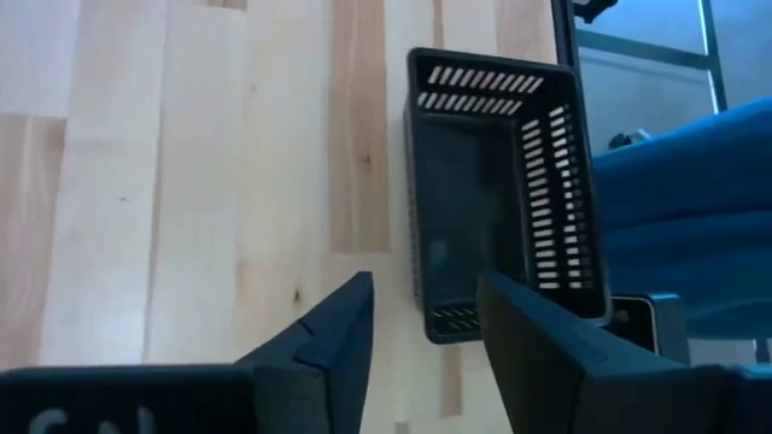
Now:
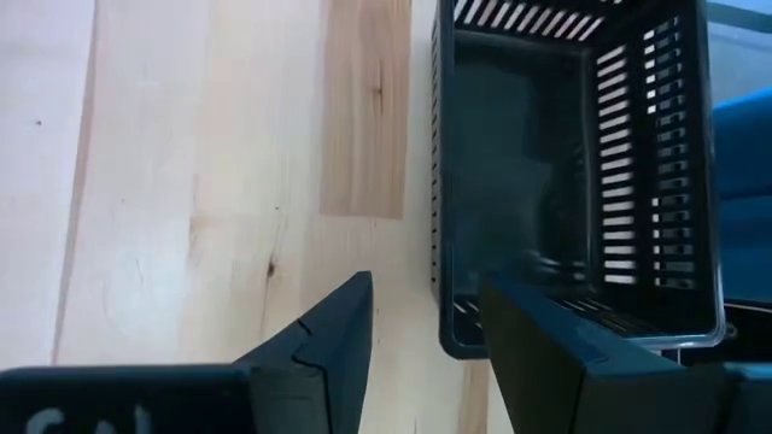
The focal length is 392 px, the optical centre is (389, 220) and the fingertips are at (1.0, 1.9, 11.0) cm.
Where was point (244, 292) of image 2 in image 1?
[278, 314]
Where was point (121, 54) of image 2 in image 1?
[180, 143]
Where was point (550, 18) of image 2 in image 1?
[486, 102]
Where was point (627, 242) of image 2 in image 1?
[551, 259]
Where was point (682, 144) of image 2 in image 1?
[577, 189]
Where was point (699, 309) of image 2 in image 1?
[595, 301]
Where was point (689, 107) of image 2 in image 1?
[579, 165]
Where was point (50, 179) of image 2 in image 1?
[133, 238]
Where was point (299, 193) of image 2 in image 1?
[315, 238]
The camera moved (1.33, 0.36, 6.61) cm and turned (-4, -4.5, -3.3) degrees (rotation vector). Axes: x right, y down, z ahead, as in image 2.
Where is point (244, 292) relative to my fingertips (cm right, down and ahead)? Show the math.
Same point in image 1: (278, 314)
Lens distortion: small
Corrected for the turn = (278, 314) rotated by (4, 4.5, 3.3) degrees = (308, 279)
Shift in x = 308 - 244 = 64 px
Pixels from centre = 308 - 389 = -81 px
Depth = (focal length * move right - pixels from centre * move ahead) / shift = (392 * 1.33 - (-81) * 6.61) / 64 = (521.36 - (-535.41)) / 64 = 1056.77 / 64 = 16.5 cm
Right of the camera = (x - centre x) * depth / focal length = (244 - 389) * 16.5 / 392 = -6.1 cm
Down from the camera = (y - centre y) * depth / focal length = (292 - 220) * 16.5 / 392 = 3.0 cm
From the fingertips = (right, down, depth) - fingertips = (-6.1, 3.0, 16.5) - (1.0, 1.9, 11.0) = (-7.1, 1.1, 5.5) cm
Would closing now pinch that exact spot? no
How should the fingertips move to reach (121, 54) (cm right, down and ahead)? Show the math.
Same point in image 1: (180, 143)
Lens distortion: small
Corrected for the turn = (180, 143) rotated by (4, 4.5, 3.3) degrees = (220, 107)
Shift in x = 220 - 121 = 99 px
Pixels from centre = 220 - 389 = -169 px
Depth = (focal length * move right - pixels from centre * move ahead) / shift = (392 * 1.33 - (-169) * 6.61) / 99 = (521.36 - (-1117.09)) / 99 = 1638.45 / 99 = 16.6 cm
Right of the camera ≈ -11.5 cm
Down from the camera ≈ -7.1 cm
From the fingertips = (right, down, depth) - fingertips = (-11.5, -7.1, 16.6) - (1.0, 1.9, 11.0) = (-12.5, -9.0, 5.6) cm
Would closing now pinch that exact spot? no
